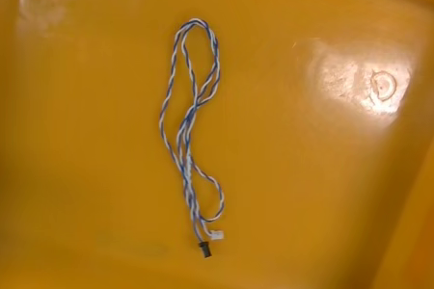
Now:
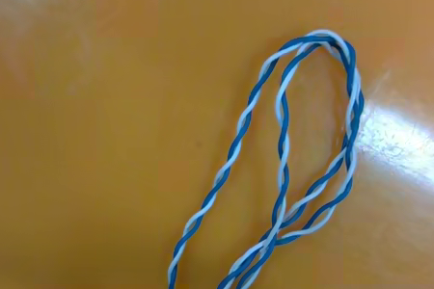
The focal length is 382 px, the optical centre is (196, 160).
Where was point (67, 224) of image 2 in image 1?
[115, 115]
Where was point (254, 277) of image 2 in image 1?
[193, 120]
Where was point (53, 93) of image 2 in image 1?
[99, 64]
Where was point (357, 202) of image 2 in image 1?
[226, 81]
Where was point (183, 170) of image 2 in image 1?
[155, 83]
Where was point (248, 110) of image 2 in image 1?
[174, 54]
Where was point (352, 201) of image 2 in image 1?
[224, 81]
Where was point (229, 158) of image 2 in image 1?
[171, 74]
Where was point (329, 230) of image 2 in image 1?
[218, 94]
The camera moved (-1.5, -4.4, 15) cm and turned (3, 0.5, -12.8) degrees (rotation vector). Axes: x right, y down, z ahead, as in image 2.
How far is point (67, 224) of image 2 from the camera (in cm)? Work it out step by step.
In image 1: (115, 115)
Lens distortion: small
With the camera's turn undone = (115, 115) rotated by (-3, -0.5, 12.8) degrees = (122, 118)
Shift in y = 118 − 224 = -106 px
Pixels from centre = 118 − 160 = -42 px
Depth = (focal length × move down − pixels from centre × move ahead) / shift = (382 × (-4.4) − (-42) × 15) / (-106) = (-1680.8 − (-630)) / (-106) = -1050.8 / (-106) = 9.9 cm
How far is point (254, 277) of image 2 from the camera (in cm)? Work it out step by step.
In image 1: (193, 120)
Lens distortion: small
With the camera's turn undone = (193, 120) rotated by (-3, -0.5, 12.8) degrees = (196, 140)
Shift in y = 140 − 277 = -137 px
Pixels from centre = 140 − 160 = -20 px
Depth = (focal length × move down − pixels from centre × move ahead) / shift = (382 × (-4.4) − (-20) × 15) / (-137) = (-1680.8 − (-300)) / (-137) = -1380.8 / (-137) = 10.1 cm
